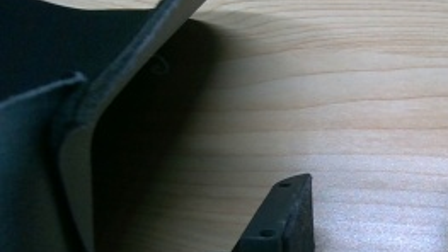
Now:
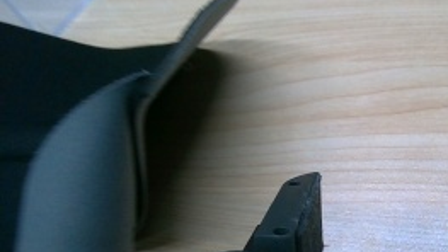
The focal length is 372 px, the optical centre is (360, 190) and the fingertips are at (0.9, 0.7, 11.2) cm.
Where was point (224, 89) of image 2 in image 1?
[219, 76]
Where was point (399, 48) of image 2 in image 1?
[443, 41]
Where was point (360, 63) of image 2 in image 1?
[394, 57]
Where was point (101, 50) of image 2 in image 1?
[66, 9]
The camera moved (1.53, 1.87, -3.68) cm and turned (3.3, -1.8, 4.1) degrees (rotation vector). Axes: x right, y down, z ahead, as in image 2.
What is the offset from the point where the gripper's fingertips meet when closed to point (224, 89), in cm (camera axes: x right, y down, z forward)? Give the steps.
In image 1: (219, 76)
Lens distortion: small
Without the rotation = (219, 76) rotated by (-3.3, 1.8, -4.1) degrees = (227, 110)
Parallax in y = 110 - 89 = 21 px
Pixels from centre = 110 - 190 = -80 px
Depth = (focal length * move down - pixels from centre * move ahead) / parallax = (372 * 1.87 - (-80) * (-3.68)) / 21 = (695.64 - 294.4) / 21 = 401.24 / 21 = 19.1 cm
Right of the camera = (x - centre x) * depth / focal length = (224 - 360) * 19.1 / 372 = -7.0 cm
Down from the camera = (y - centre y) * depth / focal length = (89 - 190) * 19.1 / 372 = -5.2 cm
From the fingertips = (right, down, depth) - fingertips = (-7.0, -5.2, 19.1) - (0.9, 0.7, 11.2) = (-7.9, -5.9, 7.9) cm
Between the fingers? no
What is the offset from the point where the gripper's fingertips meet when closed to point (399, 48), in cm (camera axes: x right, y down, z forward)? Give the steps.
In image 1: (443, 41)
Lens distortion: small
Without the rotation = (443, 41) rotated by (-3.3, 1.8, -4.1) degrees = (443, 59)
Parallax in x = 443 - 399 = 44 px
Pixels from centre = 443 - 360 = 83 px
Depth = (focal length * move right - pixels from centre * move ahead) / parallax = (372 * 1.53 - 83 * (-3.68)) / 44 = (569.16 - (-305.44)) / 44 = 874.6 / 44 = 19.9 cm
Right of the camera = (x - centre x) * depth / focal length = (399 - 360) * 19.9 / 372 = 2.1 cm
Down from the camera = (y - centre y) * depth / focal length = (48 - 190) * 19.9 / 372 = -7.6 cm
From the fingertips = (right, down, depth) - fingertips = (2.1, -7.6, 19.9) - (0.9, 0.7, 11.2) = (1.2, -8.3, 8.7) cm
Between the fingers? no
